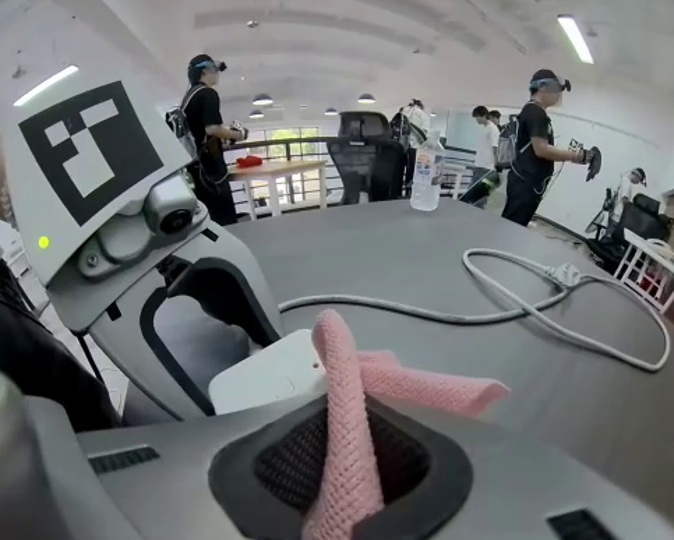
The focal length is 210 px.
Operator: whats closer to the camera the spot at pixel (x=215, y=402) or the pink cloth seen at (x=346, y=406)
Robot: The pink cloth seen at (x=346, y=406)
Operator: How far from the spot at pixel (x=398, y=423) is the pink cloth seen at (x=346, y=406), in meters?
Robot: 0.022 m
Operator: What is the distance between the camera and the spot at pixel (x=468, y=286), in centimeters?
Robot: 24.2 cm
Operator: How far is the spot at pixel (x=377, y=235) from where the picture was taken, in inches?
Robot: 15.0 in
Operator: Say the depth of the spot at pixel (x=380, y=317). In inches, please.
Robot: 8.0 in
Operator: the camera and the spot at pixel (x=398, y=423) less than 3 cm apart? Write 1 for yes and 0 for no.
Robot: 0
